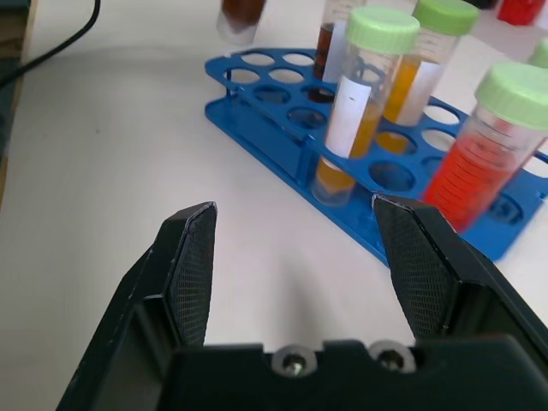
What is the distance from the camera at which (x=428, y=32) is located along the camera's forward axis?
0.663ft

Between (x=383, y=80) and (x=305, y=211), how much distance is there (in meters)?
0.098

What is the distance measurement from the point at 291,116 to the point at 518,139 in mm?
134

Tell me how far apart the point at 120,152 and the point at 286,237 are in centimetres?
13.7

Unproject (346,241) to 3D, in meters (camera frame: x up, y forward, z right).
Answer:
(-0.023, 0.219, 0.049)

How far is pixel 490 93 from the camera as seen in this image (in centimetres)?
13.3

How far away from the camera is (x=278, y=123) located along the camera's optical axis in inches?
8.81

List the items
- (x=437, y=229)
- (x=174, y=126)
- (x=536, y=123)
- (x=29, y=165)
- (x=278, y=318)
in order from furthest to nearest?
1. (x=174, y=126)
2. (x=29, y=165)
3. (x=278, y=318)
4. (x=536, y=123)
5. (x=437, y=229)

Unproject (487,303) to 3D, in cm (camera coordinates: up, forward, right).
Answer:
(-1.9, 6.3, 4.1)

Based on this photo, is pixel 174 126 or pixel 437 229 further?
pixel 174 126

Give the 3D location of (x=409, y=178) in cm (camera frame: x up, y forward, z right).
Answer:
(1.6, 21.0, 8.7)

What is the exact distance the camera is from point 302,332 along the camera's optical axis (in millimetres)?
172

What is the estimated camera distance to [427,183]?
199 millimetres

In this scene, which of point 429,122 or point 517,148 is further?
point 429,122

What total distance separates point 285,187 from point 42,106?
8.25 inches

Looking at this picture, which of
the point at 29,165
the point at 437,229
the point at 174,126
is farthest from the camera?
the point at 174,126

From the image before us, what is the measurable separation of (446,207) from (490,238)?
4.0 cm

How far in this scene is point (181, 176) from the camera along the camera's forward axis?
0.785 feet

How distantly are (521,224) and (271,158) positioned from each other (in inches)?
6.40

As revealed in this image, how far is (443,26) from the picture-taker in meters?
0.196

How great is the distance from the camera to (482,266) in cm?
6.6

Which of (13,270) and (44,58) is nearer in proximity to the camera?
(13,270)

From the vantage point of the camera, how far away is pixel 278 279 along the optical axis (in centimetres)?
19.2
